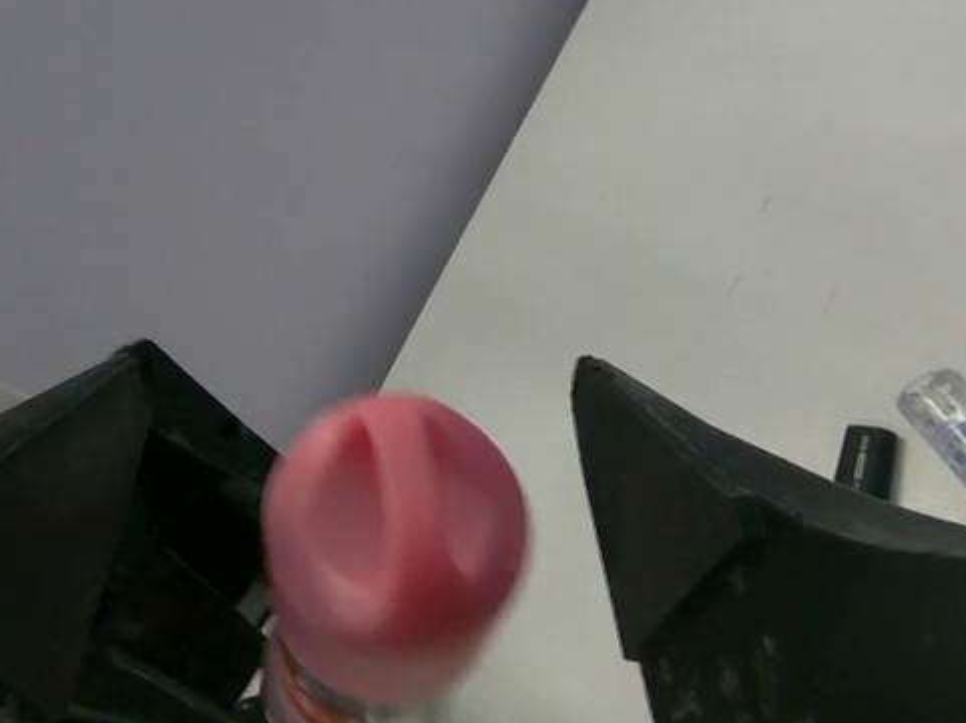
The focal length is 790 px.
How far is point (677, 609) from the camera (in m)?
0.096
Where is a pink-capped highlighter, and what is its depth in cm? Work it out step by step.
Position in the image: (394, 507)
Edges: (270, 578), (517, 578)
Size in the image = 517 − 270 = 247 px
Physical size ≈ 3.7 cm
Distance from the camera = focal length × physical size ÷ size in the image = 790 × 3.7 ÷ 247 = 11.8 cm
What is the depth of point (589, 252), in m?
0.627
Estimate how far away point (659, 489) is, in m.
0.102
